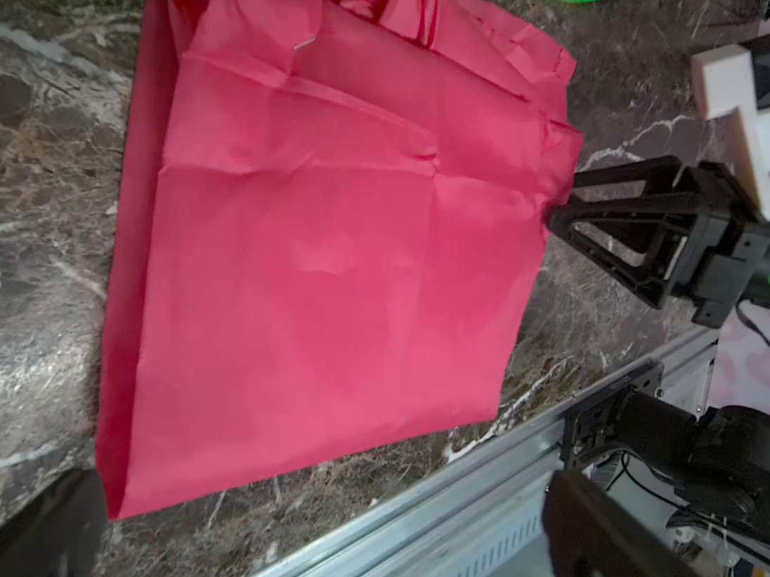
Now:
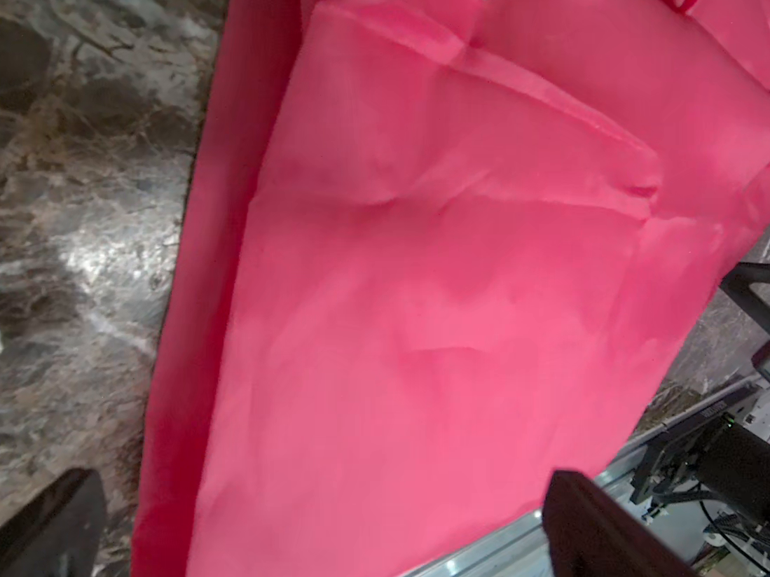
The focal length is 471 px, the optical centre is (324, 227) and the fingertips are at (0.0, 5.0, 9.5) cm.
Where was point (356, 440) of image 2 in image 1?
[255, 347]
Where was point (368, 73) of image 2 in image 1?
[221, 92]
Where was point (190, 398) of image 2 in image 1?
[130, 327]
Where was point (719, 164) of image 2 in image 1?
[495, 146]
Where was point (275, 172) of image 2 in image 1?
[171, 155]
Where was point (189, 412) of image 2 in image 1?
[129, 337]
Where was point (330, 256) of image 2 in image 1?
[214, 209]
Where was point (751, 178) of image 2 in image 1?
[533, 158]
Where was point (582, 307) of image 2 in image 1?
[405, 240]
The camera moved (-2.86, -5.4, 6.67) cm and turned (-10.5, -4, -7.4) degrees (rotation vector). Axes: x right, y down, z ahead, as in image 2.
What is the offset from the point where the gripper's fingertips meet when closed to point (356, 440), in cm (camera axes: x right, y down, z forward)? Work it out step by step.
Match in image 1: (255, 347)
Lens distortion: small
Corrected for the turn = (255, 347) rotated by (10.5, 4, 7.4) degrees = (281, 250)
Disparity in y = 250 - 440 = -190 px
Pixels from centre = 250 - 227 = 23 px
Depth = (focal length * move down - pixels from centre * move ahead) / disparity = (471 * (-5.4) - 23 * 6.67) / (-190) = (-2543.4 - 153.41) / (-190) = -2696.81 / (-190) = 14.2 cm
Right of the camera: about 1.0 cm
Down from the camera: about 6.0 cm
From the fingertips = (right, down, depth) - fingertips = (1.0, 6.0, 14.2) - (0.0, 5.0, 9.5) = (1.0, 1.0, 4.7) cm
Between the fingers? no
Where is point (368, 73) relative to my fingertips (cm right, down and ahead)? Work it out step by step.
Match in image 1: (221, 92)
Lens distortion: small
Corrected for the turn = (221, 92) rotated by (10.5, 4, 7.4) degrees = (274, -16)
Disparity in x = 274 - 368 = -94 px
Pixels from centre = 274 - 324 = -50 px
Depth = (focal length * move right - pixels from centre * move ahead) / disparity = (471 * (-2.86) - (-50) * 6.67) / (-94) = (-1347.06 - (-333.5)) / (-94) = -1013.56 / (-94) = 10.8 cm
Right of the camera: about 1.0 cm
Down from the camera: about -3.3 cm
From the fingertips = (right, down, depth) - fingertips = (1.0, -3.3, 10.8) - (0.0, 5.0, 9.5) = (1.0, -8.3, 1.3) cm
Between the fingers? no
